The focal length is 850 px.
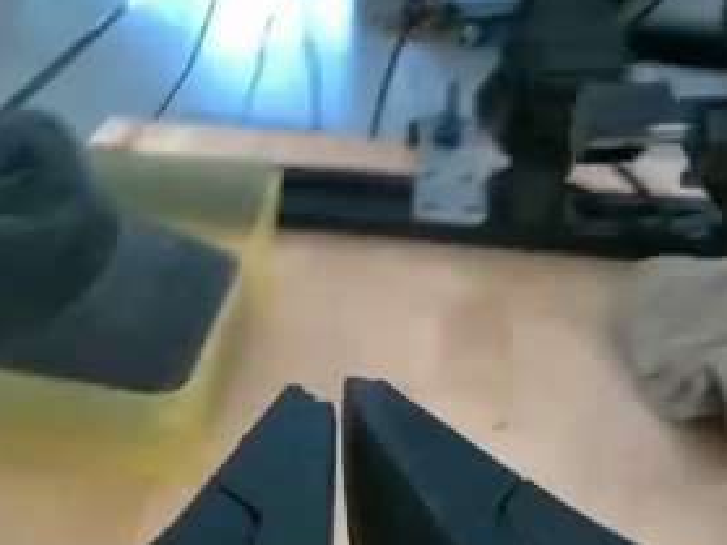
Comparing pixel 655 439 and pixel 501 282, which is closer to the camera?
pixel 655 439

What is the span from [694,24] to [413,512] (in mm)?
967

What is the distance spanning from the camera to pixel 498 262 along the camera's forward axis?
0.634 meters

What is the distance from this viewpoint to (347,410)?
0.100 m

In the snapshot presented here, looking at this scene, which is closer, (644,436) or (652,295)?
(644,436)

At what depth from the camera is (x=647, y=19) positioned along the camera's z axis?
95.6 cm

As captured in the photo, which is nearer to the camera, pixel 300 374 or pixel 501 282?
pixel 300 374

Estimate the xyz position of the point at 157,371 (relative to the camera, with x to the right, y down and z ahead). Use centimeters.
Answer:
(-10.4, 5.0, 41.7)

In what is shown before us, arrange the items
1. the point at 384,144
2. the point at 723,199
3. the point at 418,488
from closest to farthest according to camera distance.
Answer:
1. the point at 418,488
2. the point at 723,199
3. the point at 384,144

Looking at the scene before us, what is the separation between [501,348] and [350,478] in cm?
45.8

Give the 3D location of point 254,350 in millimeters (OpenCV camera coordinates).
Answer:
(-70, 49, 528)

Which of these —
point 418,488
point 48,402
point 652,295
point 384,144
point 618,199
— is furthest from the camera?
point 384,144

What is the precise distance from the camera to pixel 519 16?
0.592m

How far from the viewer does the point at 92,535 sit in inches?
15.72

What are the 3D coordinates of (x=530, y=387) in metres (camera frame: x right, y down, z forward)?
(0.096, 0.067, 0.518)

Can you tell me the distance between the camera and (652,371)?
1.717 ft

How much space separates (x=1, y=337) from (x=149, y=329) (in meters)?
0.077

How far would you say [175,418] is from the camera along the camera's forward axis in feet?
1.335

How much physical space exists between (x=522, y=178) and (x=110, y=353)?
13.48 inches

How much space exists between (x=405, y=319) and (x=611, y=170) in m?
0.271

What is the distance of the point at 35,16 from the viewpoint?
369.5 cm

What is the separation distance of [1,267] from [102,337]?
64 millimetres

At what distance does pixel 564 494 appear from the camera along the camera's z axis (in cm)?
45.1
